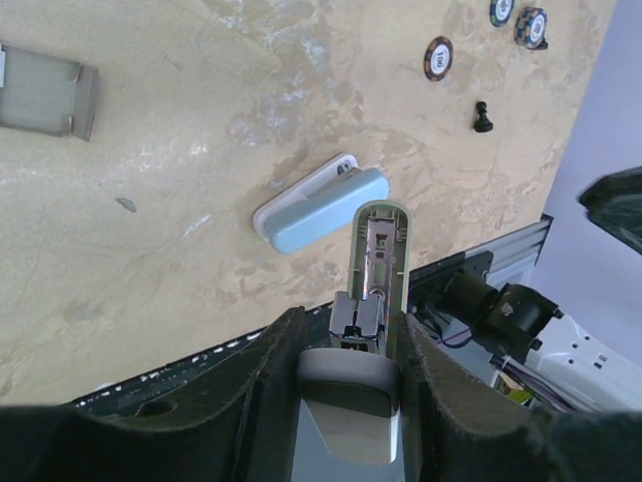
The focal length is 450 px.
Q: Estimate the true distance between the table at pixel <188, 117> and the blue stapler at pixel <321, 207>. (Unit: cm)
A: 11.0 cm.
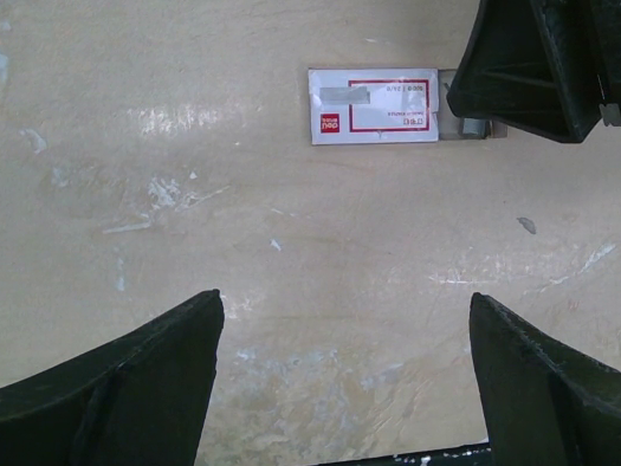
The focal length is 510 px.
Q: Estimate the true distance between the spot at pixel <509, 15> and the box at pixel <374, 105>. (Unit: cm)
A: 9.4 cm.
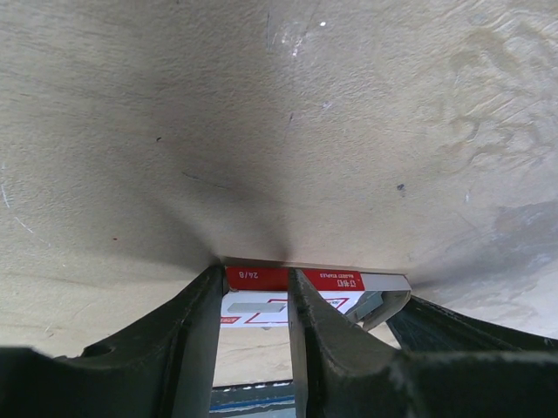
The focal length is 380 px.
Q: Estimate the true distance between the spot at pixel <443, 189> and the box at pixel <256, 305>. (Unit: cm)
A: 8.6 cm.
